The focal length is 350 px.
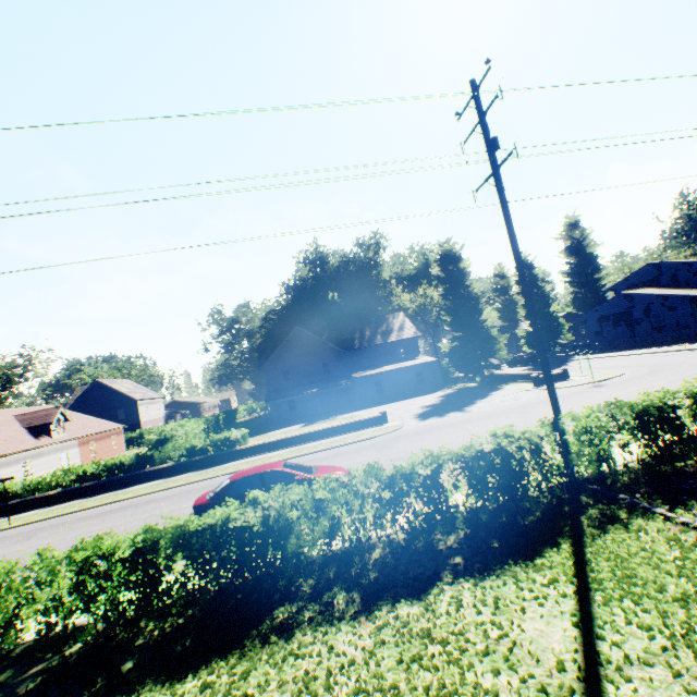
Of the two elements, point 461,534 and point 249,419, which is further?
point 249,419

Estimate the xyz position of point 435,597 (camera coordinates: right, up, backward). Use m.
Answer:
(1.46, -4.20, -5.88)

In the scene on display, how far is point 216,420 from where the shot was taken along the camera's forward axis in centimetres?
4575

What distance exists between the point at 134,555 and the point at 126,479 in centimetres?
1805

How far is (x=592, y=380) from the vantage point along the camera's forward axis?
2339 cm

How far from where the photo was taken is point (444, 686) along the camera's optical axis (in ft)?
14.0

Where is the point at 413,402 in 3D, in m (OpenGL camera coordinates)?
(6.23, -5.19, -33.53)

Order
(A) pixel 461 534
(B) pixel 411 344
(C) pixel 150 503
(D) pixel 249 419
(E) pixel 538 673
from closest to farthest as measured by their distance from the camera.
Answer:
1. (E) pixel 538 673
2. (A) pixel 461 534
3. (C) pixel 150 503
4. (B) pixel 411 344
5. (D) pixel 249 419

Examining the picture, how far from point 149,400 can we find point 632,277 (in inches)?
3013

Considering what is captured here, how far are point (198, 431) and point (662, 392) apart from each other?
3220 cm

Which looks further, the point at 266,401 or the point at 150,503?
the point at 266,401

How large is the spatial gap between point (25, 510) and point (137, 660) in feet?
71.4

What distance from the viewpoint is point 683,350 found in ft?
95.7

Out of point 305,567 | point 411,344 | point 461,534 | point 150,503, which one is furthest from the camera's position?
point 411,344

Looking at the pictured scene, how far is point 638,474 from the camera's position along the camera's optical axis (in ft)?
28.4

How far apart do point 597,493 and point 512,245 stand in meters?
6.90

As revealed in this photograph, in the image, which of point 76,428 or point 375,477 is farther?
point 76,428

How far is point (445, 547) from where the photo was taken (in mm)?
7355

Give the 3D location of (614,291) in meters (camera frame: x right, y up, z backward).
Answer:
(39.33, 8.44, -51.47)

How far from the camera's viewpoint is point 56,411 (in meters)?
35.8

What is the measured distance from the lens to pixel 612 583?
5285mm

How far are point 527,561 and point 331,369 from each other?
1507 inches

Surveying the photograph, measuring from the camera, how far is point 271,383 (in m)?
42.8
